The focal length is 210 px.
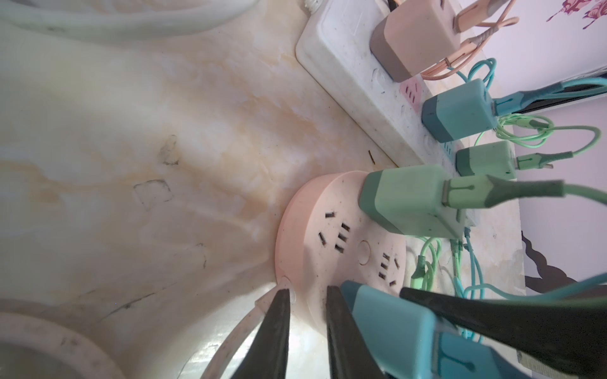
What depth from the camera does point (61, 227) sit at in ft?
0.256

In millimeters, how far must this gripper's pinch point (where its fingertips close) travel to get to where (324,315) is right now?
22

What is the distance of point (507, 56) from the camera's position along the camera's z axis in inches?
22.50

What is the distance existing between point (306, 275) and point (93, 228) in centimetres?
9.1

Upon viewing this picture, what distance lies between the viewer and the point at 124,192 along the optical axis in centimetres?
8.9

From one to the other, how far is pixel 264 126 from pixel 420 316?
0.118 meters

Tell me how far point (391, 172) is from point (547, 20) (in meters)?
0.716

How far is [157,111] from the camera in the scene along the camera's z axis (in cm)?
9.9

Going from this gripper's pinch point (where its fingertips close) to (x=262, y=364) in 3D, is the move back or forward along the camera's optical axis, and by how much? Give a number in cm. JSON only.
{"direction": "back", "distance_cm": 3.8}

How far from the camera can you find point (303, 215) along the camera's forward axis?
0.384ft

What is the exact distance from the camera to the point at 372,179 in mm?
132

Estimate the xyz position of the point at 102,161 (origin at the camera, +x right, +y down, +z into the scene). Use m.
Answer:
(-0.083, -0.008, 0.086)

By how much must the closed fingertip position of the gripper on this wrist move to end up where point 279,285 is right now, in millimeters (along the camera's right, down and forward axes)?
(-15, 3, 21)

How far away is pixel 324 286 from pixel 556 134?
0.936m

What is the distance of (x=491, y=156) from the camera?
21.9 centimetres

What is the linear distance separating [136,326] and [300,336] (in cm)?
8.9

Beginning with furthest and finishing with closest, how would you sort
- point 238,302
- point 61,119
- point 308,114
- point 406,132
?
point 406,132, point 308,114, point 238,302, point 61,119

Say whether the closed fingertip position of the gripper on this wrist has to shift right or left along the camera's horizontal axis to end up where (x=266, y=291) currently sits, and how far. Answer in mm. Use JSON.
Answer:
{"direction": "left", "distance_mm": 23}

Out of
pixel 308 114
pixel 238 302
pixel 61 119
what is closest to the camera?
pixel 61 119

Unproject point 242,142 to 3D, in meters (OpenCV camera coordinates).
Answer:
(-0.036, -0.021, 0.123)

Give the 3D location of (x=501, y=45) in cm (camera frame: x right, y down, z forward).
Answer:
(50.3, -33.0, 54.5)

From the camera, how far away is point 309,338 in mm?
138

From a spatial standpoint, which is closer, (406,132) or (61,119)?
(61,119)

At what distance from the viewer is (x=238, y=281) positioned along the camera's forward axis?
11.4 centimetres

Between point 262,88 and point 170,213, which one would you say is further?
point 262,88

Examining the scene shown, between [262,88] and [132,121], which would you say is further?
[262,88]
